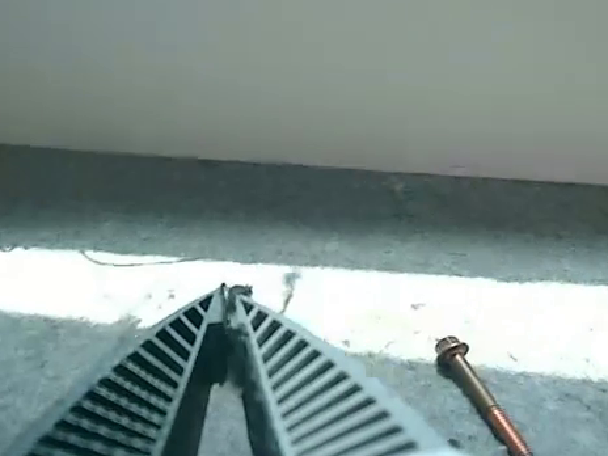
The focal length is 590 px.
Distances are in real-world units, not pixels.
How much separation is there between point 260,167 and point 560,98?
25.6cm

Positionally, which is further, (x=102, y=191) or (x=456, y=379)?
(x=102, y=191)

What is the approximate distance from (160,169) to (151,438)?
1.391 ft

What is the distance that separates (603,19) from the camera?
46.8cm

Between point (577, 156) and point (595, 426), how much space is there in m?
0.278

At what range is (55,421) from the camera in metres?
0.088

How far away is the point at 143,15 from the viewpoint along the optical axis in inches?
17.52

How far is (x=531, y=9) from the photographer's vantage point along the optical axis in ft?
1.511

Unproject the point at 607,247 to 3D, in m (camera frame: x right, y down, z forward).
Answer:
(0.232, 0.014, 0.474)

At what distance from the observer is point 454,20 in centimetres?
46.1

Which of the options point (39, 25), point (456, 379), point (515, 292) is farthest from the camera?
point (39, 25)

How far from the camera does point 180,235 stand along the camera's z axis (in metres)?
0.425

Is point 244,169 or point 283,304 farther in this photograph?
point 244,169

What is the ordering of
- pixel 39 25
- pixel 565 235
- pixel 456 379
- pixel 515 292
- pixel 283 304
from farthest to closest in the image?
1. pixel 565 235
2. pixel 39 25
3. pixel 515 292
4. pixel 283 304
5. pixel 456 379

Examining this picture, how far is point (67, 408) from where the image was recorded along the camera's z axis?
0.090m

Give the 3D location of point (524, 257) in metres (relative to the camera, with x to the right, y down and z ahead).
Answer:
(0.162, 0.021, 0.451)

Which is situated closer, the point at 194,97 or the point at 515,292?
the point at 515,292

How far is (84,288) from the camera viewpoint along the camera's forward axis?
36.9 centimetres

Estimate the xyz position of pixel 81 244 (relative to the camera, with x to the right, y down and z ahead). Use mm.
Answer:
(-155, 12, 404)

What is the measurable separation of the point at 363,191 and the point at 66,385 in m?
0.285

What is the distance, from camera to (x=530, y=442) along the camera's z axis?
32.0 cm

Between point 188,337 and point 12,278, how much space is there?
302mm

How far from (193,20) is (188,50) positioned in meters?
0.024
